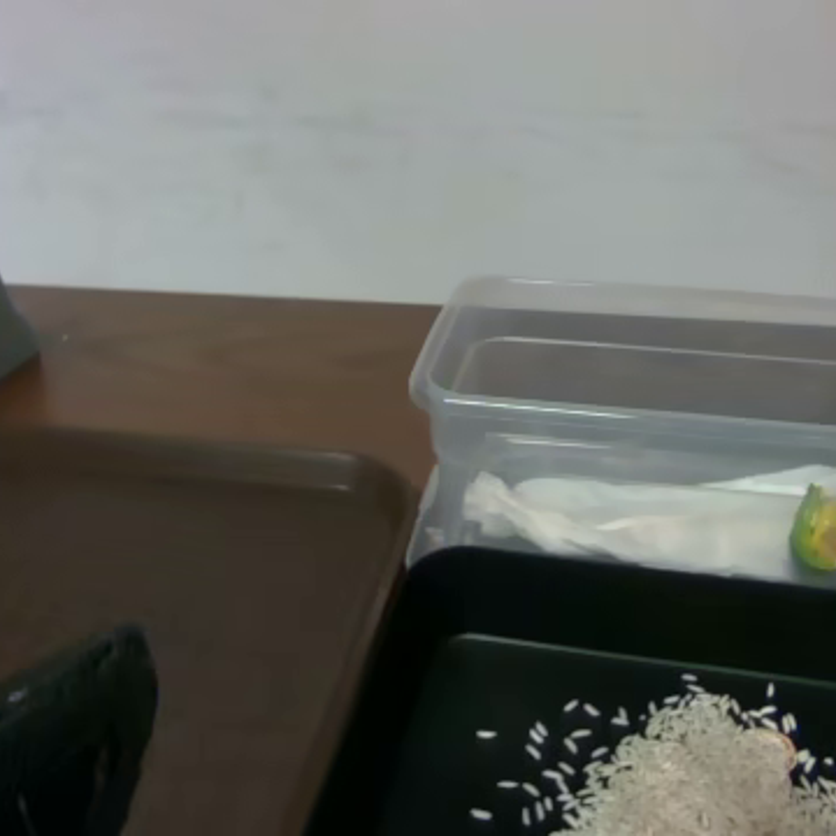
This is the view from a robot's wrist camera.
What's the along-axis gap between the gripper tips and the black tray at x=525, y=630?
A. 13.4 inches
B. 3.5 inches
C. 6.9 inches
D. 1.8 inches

C. 6.9 inches

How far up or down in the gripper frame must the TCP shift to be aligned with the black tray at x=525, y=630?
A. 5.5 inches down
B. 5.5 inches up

A. 5.5 inches down

